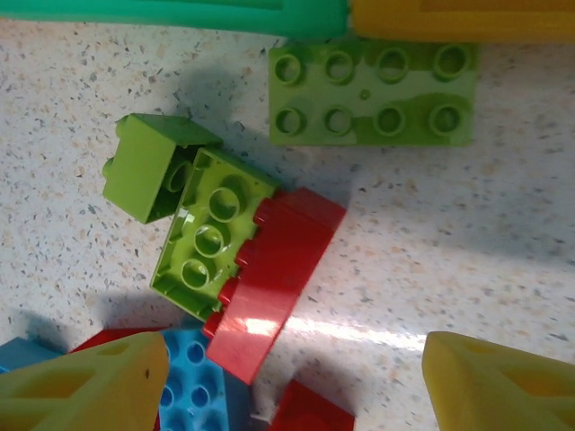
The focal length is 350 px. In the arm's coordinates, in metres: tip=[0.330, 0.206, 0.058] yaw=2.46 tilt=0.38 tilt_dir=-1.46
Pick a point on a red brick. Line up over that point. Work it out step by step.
Red brick: pixel (274, 278)
Spot straight below the gripper: (326, 284)
Offset right in the image ≈ -0.011 m
Offset up in the image ≈ 0.013 m
Image right, in the arm's axes = (cos(yaw), sin(yaw)) = (cos(2.46), sin(2.46)) = (-0.777, 0.630)
Image up, in the arm's axes = (-sin(yaw), cos(yaw)) = (-0.630, -0.777)
Move = offset right × image right + offset up × image up = -0.011 × (-0.777, 0.630) + 0.013 × (-0.630, -0.777) = (0.000, -0.017) m
Goal = tip + move = (0.330, 0.206) + (0.000, -0.017) = (0.330, 0.189) m
Length of the move = √(0.000² + (-0.017)²) = 0.017 m
Lined up before moving (within 0.02 m)? 0.017 < 0.02, so yes
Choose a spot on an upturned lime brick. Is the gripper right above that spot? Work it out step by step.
Upturned lime brick: pixel (212, 236)
Spot straight below the gripper: (326, 284)
Offset right in the image ≈ -0.044 m
Offset up in the image ≈ 0.019 m
Image right, in the arm's axes = (cos(yaw), sin(yaw)) = (cos(2.46), sin(2.46)) = (-0.777, 0.630)
Image up, in the arm's axes = (-sin(yaw), cos(yaw)) = (-0.630, -0.777)
Move = offset right × image right + offset up × image up = -0.044 × (-0.777, 0.630) + 0.019 × (-0.630, -0.777) = (0.022, -0.042) m
Goal = tip + move = (0.330, 0.206) + (0.022, -0.042) = (0.352, 0.164) m
Length of the move = √(0.022² + (-0.042)²) = 0.047 m
Lined up (within 0.02 m)? 0.047 ≥ 0.02, so no
